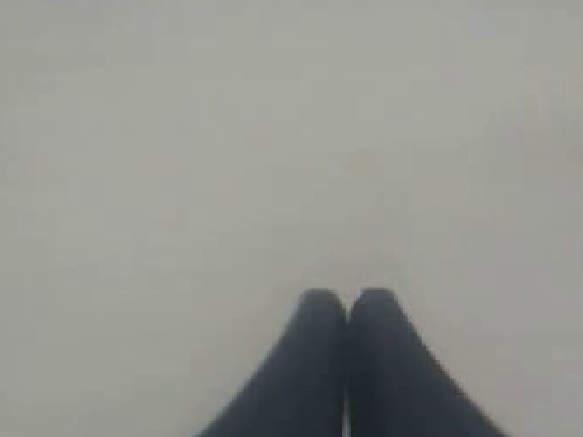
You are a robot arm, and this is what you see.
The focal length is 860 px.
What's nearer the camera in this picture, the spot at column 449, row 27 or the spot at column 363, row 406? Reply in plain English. Of the spot at column 449, row 27 and the spot at column 363, row 406, the lower depth value goes to the spot at column 363, row 406.
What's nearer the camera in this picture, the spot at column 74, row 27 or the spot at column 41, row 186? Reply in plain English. Of the spot at column 74, row 27 and the spot at column 41, row 186, the lower depth value goes to the spot at column 41, row 186.
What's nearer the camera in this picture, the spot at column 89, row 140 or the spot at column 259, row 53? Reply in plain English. Of the spot at column 89, row 140 and the spot at column 259, row 53, the lower depth value goes to the spot at column 89, row 140.
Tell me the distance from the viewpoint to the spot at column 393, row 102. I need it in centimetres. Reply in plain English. From where the picture was taken, the spot at column 393, row 102 is about 51.5 centimetres away.
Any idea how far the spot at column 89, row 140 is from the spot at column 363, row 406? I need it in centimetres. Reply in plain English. The straight-line distance between the spot at column 89, row 140 and the spot at column 363, row 406 is 42.6 centimetres.
